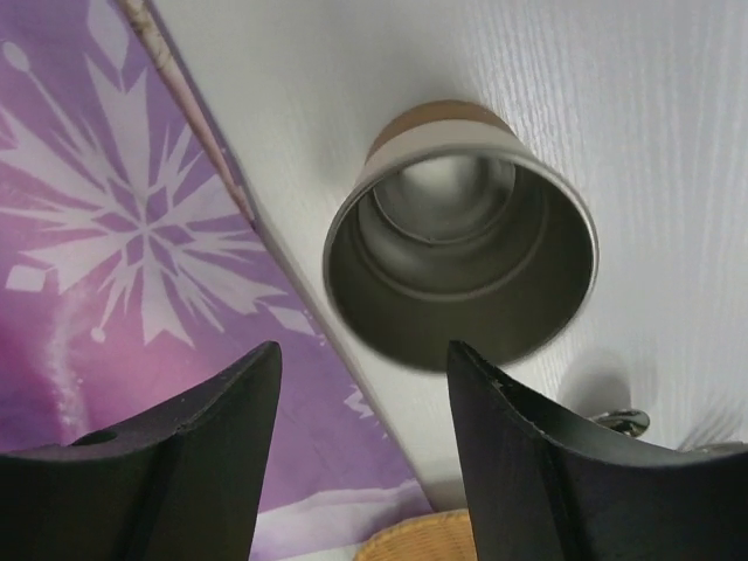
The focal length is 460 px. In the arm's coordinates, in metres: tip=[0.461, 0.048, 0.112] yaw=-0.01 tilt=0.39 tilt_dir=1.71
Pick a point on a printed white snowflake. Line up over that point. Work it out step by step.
Printed white snowflake: at (112, 230)
Spot straight below the gripper: (362, 346)
Offset right in the image ≈ -0.127 m
Offset up in the image ≈ 0.007 m
Image right, in the arm's axes = (cos(yaw), sin(yaw)) = (cos(-0.01), sin(-0.01)) = (1.000, -0.010)
Image up, in the arm's axes = (-sin(yaw), cos(yaw)) = (0.010, 1.000)
Move = offset right × image right + offset up × image up = -0.127 × (1.000, -0.010) + 0.007 × (0.010, 1.000) = (-0.127, 0.008) m
Goal = tip + move = (0.461, 0.048) + (-0.127, 0.008) = (0.334, 0.056) m
Length of the move = √((-0.127)² + 0.008²) = 0.127 m
Lined up to begin with (within 0.02 m)? 0.127 ≥ 0.02, so no
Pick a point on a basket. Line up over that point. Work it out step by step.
Basket: at (435, 537)
Spot straight below the gripper: (362, 346)
Offset right in the image ≈ 0.046 m
Offset up in the image ≈ -0.226 m
Image right, in the arm's axes = (cos(yaw), sin(yaw)) = (cos(-0.01), sin(-0.01)) = (1.000, -0.010)
Image up, in the arm's axes = (-sin(yaw), cos(yaw)) = (0.010, 1.000)
Move = offset right × image right + offset up × image up = 0.046 × (1.000, -0.010) + (-0.226) × (0.010, 1.000) = (0.044, -0.226) m
Goal = tip + move = (0.461, 0.048) + (0.044, -0.226) = (0.505, -0.178) m
Length of the move = √(0.044² + (-0.226)²) = 0.230 m
Lined up to begin with (within 0.02 m)? 0.230 ≥ 0.02, so no
